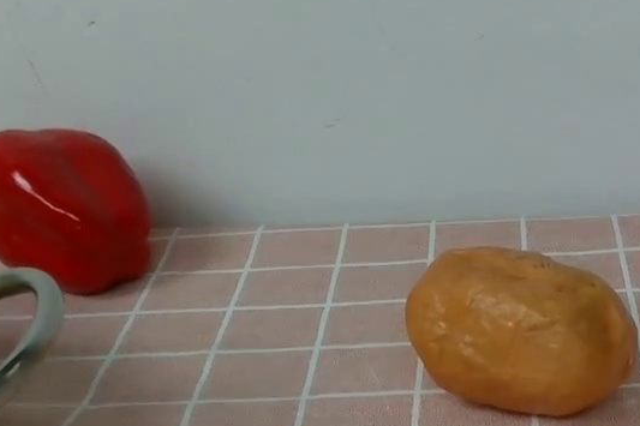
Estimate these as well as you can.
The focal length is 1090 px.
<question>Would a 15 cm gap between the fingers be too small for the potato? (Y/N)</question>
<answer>N</answer>
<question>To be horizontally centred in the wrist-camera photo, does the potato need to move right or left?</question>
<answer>left</answer>
